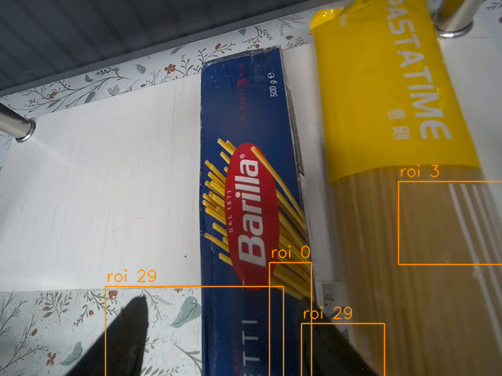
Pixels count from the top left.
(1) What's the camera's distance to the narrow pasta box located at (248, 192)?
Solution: 15.0 centimeters
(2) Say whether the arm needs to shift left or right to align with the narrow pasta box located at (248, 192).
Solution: Right
